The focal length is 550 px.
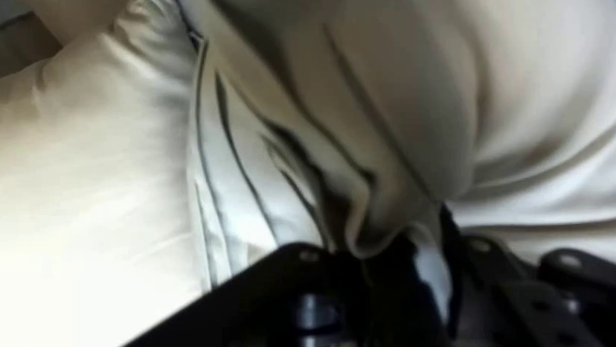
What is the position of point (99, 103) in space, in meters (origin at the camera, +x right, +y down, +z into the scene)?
(-0.117, -0.039, 0.302)

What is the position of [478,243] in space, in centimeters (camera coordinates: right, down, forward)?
(4.0, 1.7, 13.0)

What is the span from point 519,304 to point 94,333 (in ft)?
0.928

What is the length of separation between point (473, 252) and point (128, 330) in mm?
251

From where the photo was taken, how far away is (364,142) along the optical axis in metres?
0.146

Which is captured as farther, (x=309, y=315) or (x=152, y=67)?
(x=152, y=67)

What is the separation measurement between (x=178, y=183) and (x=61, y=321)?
0.107m

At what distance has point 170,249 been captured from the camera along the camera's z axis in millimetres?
310

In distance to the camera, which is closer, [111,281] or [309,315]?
[309,315]

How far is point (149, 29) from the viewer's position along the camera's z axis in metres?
0.314

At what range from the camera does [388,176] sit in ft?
0.473

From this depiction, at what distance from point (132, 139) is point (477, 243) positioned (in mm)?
226

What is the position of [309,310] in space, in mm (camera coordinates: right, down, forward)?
(0, 30, 119)

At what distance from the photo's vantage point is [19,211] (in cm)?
30.5

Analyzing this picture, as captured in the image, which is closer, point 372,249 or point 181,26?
point 372,249

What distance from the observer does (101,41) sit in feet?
1.014

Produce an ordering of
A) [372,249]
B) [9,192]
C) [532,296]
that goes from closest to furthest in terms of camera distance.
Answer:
[532,296] → [372,249] → [9,192]

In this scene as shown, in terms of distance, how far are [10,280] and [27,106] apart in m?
0.101

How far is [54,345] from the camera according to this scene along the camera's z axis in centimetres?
32.0

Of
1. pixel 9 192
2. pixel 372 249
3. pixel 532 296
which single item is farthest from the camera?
pixel 9 192

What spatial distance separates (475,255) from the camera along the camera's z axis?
0.126 metres

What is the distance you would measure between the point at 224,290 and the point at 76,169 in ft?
0.753

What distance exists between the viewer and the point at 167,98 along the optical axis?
1.018 ft
